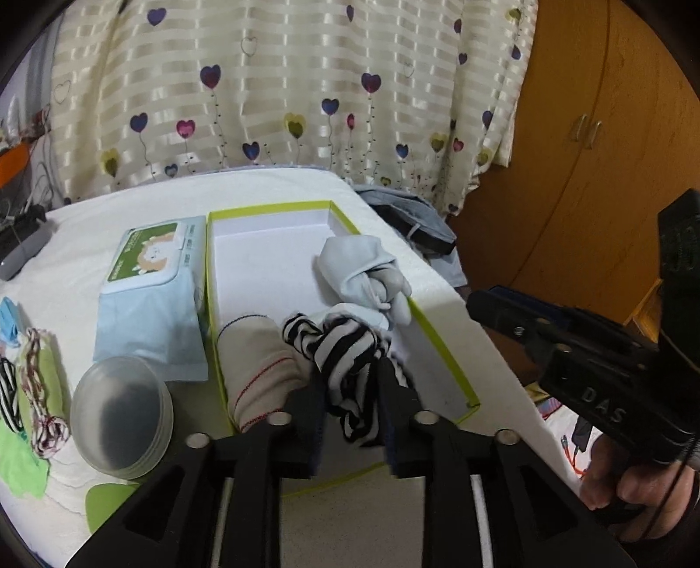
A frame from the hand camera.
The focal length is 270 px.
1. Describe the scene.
A black two-jawed gripper reaches over a white-covered surface, where a shallow green-edged box holds rolled or bunched fabric items. A pack of wipes, a clear plastic container and some colourful items lie to the left. Behind are a curtain with a heart pattern and a wooden cupboard, and a hand holds another black device on the right.
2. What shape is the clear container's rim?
Round.
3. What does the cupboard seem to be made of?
Wood.
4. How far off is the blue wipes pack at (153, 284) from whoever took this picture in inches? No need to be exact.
~5 in
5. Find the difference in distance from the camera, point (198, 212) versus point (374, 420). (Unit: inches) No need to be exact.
~8 in
